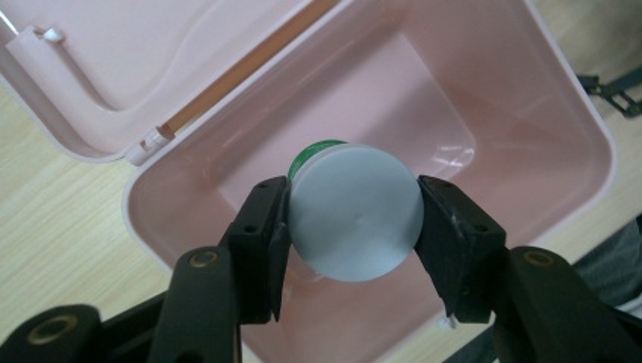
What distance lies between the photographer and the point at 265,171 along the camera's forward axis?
0.280 metres

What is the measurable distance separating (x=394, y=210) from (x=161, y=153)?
0.367 feet

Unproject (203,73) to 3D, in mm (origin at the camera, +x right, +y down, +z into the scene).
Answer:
(-59, -55, 165)

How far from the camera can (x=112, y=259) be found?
11.19 inches

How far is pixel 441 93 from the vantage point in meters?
0.280

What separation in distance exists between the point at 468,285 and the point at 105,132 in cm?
17.8

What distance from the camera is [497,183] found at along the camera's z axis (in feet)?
0.796

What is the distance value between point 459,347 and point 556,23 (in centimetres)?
31.3

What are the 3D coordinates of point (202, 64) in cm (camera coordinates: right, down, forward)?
(-6.0, -6.0, 16.6)

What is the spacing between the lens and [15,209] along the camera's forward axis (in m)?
0.270

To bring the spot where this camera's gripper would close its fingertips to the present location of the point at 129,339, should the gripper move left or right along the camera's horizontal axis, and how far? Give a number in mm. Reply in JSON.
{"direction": "left", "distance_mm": 46}

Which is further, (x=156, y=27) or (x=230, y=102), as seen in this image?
(x=156, y=27)

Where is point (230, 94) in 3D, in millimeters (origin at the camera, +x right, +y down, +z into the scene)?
(-41, -40, 150)

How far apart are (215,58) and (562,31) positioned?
29.3 centimetres

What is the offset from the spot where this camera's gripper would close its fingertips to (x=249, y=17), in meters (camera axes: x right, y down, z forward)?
(-0.047, -0.093, 0.057)

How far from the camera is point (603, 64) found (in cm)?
28.7

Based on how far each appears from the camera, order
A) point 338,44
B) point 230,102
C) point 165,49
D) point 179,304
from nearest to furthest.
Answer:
1. point 179,304
2. point 230,102
3. point 165,49
4. point 338,44

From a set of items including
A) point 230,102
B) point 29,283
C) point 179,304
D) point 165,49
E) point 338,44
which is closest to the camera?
point 179,304

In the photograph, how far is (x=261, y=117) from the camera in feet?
0.886

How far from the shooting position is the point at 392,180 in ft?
0.306

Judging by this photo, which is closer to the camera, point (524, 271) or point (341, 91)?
point (524, 271)

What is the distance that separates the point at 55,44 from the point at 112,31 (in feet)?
0.092

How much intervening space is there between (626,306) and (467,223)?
1.595 feet

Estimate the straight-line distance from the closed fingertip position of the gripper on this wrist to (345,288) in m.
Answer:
0.169

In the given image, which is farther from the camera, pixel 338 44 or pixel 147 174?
pixel 338 44

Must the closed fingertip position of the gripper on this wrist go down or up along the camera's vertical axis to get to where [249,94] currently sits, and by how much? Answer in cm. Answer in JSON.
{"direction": "up", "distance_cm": 5.0}

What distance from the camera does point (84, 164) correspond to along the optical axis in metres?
0.268
